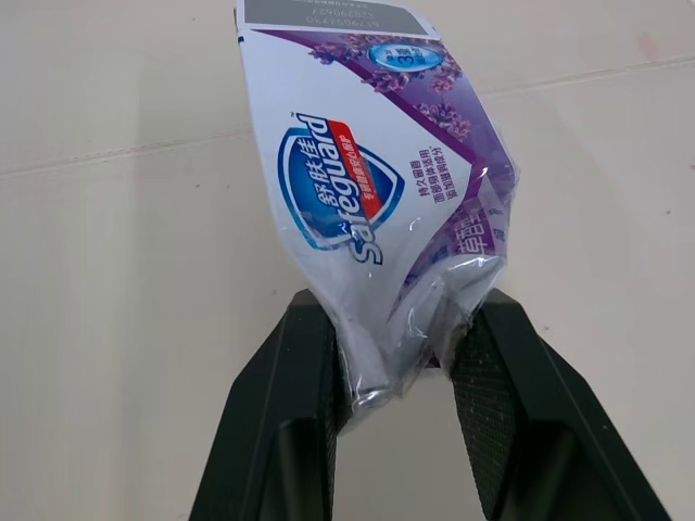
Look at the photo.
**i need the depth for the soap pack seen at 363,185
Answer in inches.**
Around 3.7 inches.

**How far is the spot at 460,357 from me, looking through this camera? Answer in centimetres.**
Around 8.0 centimetres.

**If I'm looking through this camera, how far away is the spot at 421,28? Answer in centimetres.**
Around 13.6 centimetres.

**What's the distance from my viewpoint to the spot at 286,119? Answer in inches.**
Around 4.0 inches.

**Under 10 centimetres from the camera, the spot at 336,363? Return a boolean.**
True

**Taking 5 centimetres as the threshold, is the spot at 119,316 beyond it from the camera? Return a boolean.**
True

